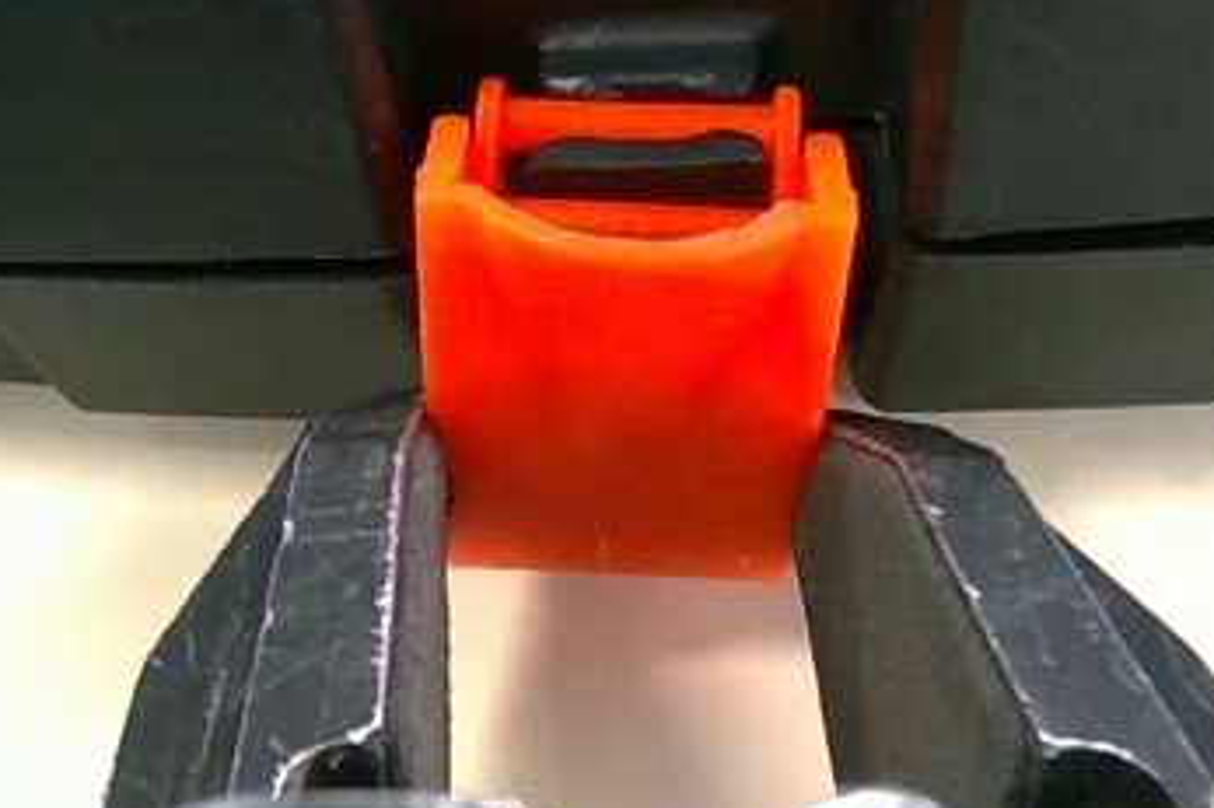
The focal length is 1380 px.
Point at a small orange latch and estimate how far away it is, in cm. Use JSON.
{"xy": [627, 355], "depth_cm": 9.1}
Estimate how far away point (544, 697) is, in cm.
11.8
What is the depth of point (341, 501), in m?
0.082
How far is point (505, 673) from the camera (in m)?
0.120
